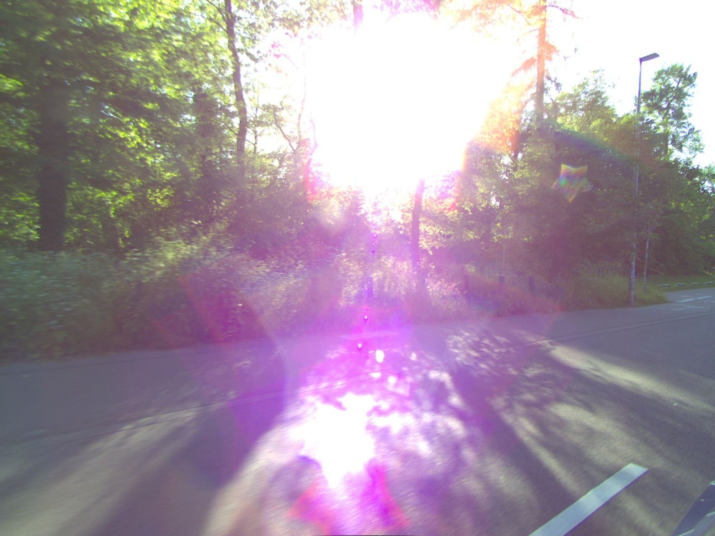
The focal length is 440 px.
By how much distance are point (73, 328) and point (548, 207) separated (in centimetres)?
1473

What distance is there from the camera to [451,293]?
37.7 ft

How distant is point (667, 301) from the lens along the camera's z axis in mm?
16931

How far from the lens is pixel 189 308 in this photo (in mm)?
7230

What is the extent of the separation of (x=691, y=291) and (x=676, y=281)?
8.54 meters

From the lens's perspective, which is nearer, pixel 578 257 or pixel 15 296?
pixel 15 296

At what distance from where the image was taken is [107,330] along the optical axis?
21.2ft

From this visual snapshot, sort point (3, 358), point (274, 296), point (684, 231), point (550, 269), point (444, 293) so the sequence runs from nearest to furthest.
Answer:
point (3, 358), point (274, 296), point (444, 293), point (550, 269), point (684, 231)

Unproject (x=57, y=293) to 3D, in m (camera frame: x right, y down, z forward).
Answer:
(-4.25, 0.35, 6.42)

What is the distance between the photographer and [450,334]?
8452mm

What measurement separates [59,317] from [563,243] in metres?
14.3

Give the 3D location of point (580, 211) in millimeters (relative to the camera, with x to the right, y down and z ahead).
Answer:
(8201, -1974, 16039)

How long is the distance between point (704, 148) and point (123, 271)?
5874 centimetres

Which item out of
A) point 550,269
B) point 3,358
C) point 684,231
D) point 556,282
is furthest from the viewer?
point 684,231

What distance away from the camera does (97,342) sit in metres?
6.34

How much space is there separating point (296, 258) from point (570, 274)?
34.7 ft

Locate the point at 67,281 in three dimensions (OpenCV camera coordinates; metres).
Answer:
(-4.58, 0.20, 7.14)

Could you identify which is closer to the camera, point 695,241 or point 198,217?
point 198,217

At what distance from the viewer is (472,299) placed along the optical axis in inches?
453

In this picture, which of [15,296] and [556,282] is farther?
[556,282]

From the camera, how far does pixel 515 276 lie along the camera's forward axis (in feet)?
42.4

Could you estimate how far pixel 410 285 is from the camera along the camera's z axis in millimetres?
9968

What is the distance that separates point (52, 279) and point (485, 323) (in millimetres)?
8017
